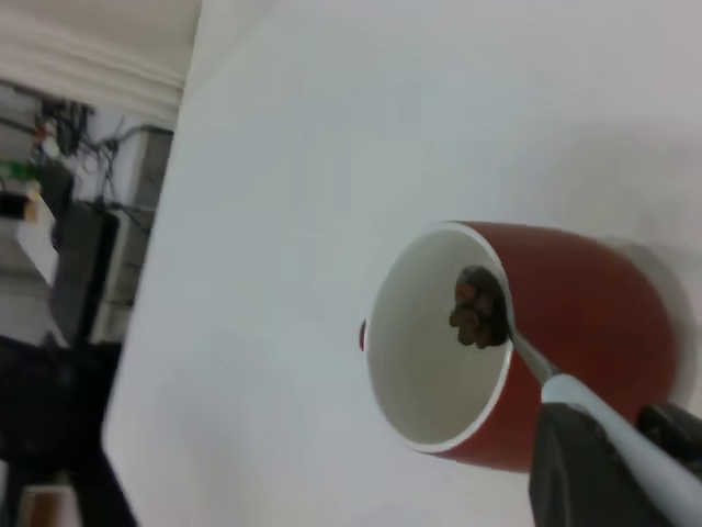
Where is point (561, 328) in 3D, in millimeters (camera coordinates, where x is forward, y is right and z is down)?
(203, 65, 18)

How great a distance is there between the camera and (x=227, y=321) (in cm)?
57.8

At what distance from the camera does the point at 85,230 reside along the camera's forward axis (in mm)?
1259

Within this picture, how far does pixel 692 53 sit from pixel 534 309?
0.129 metres

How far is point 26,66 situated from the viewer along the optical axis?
0.706 m

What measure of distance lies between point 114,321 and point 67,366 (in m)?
0.828

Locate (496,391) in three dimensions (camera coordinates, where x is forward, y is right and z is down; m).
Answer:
(0.196, 0.044, 0.036)

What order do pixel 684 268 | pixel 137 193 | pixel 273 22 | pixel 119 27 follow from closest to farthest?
pixel 684 268
pixel 273 22
pixel 119 27
pixel 137 193

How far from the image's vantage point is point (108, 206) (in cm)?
124.4

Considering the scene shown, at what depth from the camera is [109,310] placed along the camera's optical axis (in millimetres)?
1204

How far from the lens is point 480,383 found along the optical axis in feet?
0.811

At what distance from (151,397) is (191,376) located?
0.109 meters

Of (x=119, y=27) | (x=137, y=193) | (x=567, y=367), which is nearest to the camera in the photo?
(x=567, y=367)

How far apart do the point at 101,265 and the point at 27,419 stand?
0.941 metres

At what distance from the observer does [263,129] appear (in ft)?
1.868

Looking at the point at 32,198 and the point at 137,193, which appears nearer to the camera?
the point at 137,193

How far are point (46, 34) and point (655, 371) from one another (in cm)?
68.2

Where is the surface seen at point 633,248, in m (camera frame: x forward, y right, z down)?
(0.263, 0.113, -0.008)

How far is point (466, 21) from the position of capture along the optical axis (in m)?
0.363

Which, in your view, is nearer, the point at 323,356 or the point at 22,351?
the point at 323,356

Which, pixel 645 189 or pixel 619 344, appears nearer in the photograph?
pixel 619 344

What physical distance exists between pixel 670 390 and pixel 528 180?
11.5 centimetres

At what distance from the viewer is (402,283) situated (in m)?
0.250
